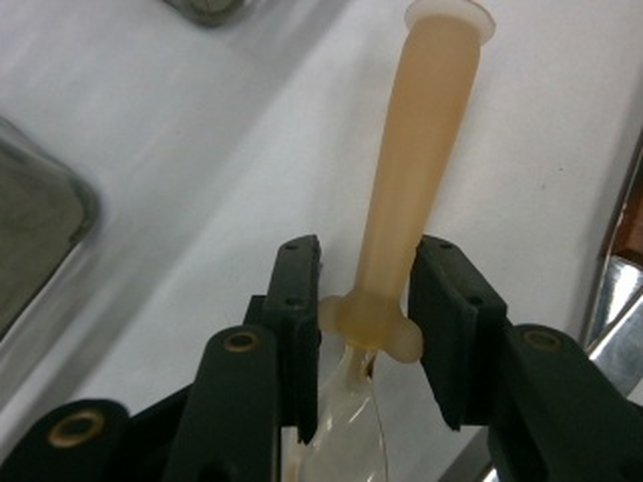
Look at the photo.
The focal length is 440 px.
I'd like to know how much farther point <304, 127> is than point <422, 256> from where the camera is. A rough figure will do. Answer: ~4 cm.
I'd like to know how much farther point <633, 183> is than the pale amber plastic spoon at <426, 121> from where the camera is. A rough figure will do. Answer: ~3 cm.
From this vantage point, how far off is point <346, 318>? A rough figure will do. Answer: ~8 cm.
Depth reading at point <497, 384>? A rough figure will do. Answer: ~7 cm.
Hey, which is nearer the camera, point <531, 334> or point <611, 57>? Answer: Point <531, 334>.
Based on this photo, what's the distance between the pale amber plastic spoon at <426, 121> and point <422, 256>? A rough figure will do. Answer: ~3 cm.
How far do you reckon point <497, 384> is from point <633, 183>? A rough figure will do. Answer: ~8 cm.
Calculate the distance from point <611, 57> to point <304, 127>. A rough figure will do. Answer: ~9 cm.
